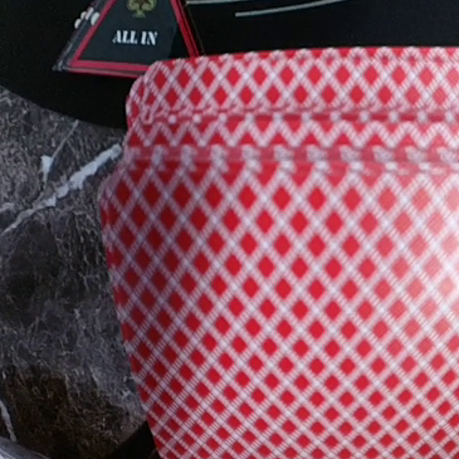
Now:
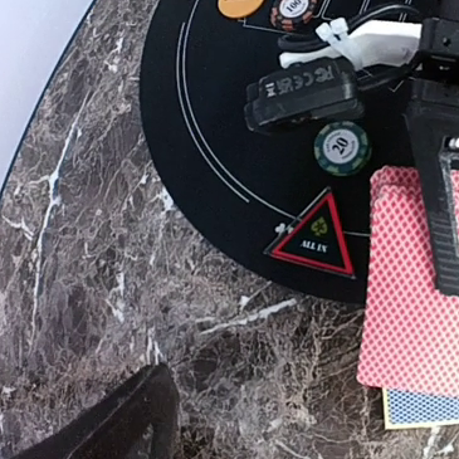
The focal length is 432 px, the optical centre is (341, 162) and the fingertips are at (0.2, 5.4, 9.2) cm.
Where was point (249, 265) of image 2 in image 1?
[44, 101]
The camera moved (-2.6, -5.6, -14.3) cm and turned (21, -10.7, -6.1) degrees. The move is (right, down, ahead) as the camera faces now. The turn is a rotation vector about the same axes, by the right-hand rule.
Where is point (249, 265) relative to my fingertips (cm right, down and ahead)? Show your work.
Same point in image 1: (44, 101)
Lens distortion: too large to triangulate
Estimated depth ≈ 31.8 cm
Right of the camera ≈ -7.0 cm
Down from the camera ≈ 7.9 cm
Offset = (right, down, depth) - fingertips = (-7.0, 7.9, 31.8) - (0.2, 5.4, 9.2) = (-7.2, 2.5, 22.6) cm
Between the fingers? no
